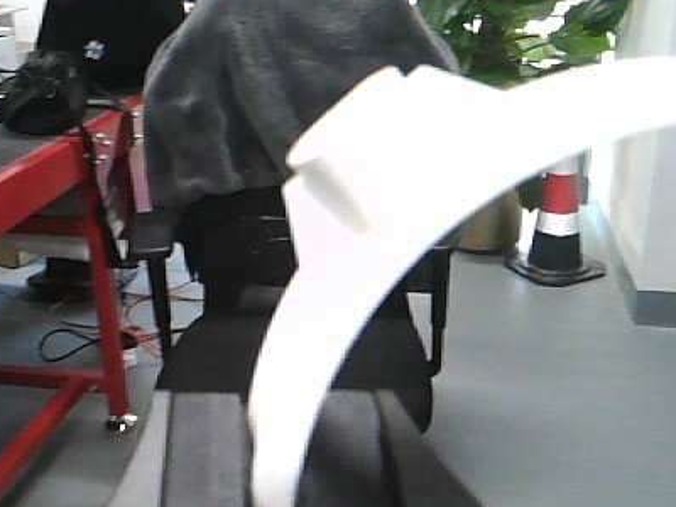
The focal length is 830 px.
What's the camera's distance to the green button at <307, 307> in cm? There isn't a green button in this view.
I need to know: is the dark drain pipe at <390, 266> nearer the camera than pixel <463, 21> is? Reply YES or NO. This photo doesn't show any dark drain pipe.
